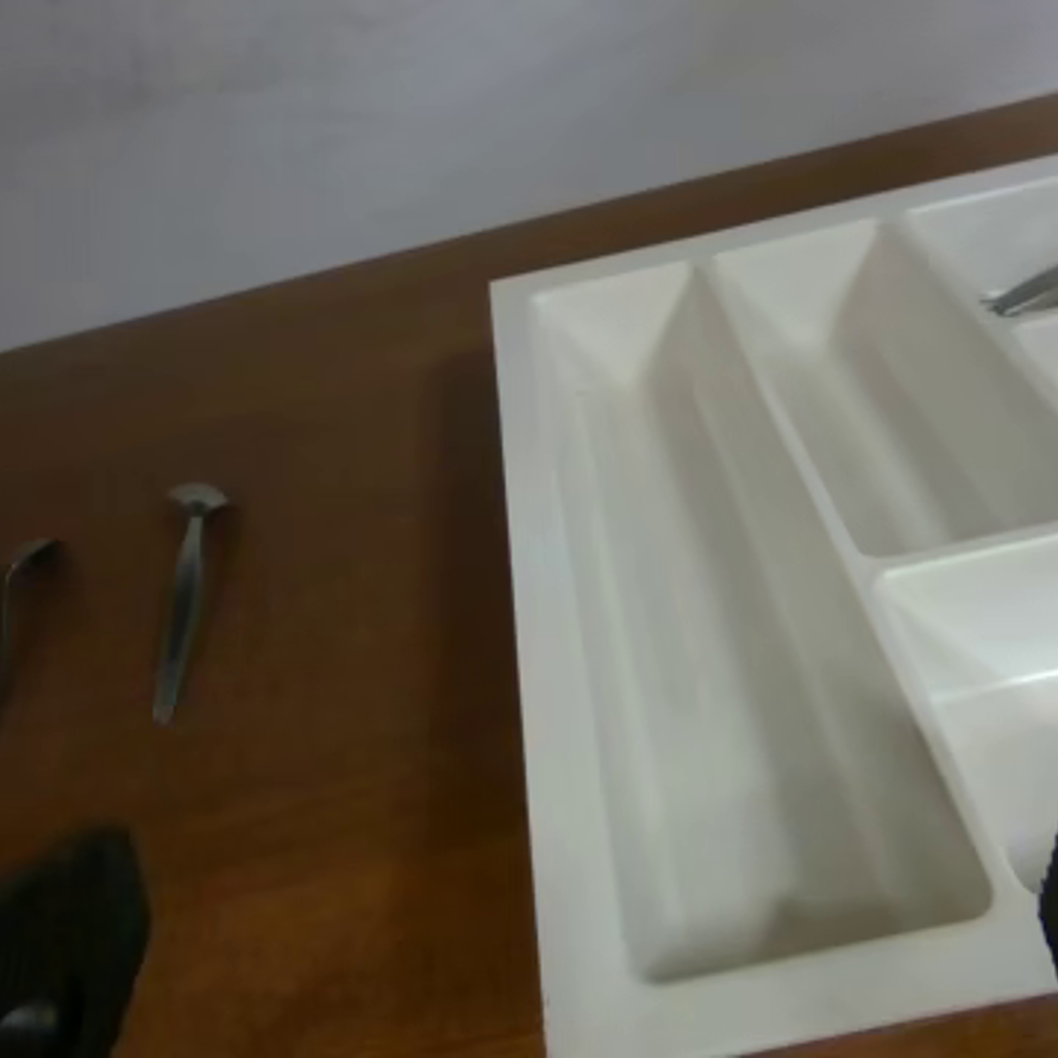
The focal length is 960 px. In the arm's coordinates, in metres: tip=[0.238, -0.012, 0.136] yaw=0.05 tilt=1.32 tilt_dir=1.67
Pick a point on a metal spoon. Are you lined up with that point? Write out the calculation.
Metal spoon: pixel (198, 498)
Where the gripper would land if lowered vertically: below the image
Gap right in the image ≈ -0.210 m
Gap up in the image ≈ 0.282 m
Image right, in the arm's axes = (cos(yaw), sin(yaw)) = (cos(0.05), sin(0.05)) = (0.999, 0.050)
Image up, in the arm's axes = (-sin(yaw), cos(yaw)) = (-0.050, 0.999)
Move = gap right * image right + gap up * image up = -0.210 * (0.999, 0.050) + 0.282 * (-0.050, 0.999) = (-0.224, 0.271) m
Goal = tip + move = (0.238, -0.012) + (-0.224, 0.271) = (0.014, 0.259) m
Length of the move = sqrt((-0.224)^2 + 0.271^2) = 0.352 m
Lined up (within 0.02 m)? 0.352 >= 0.02, so no
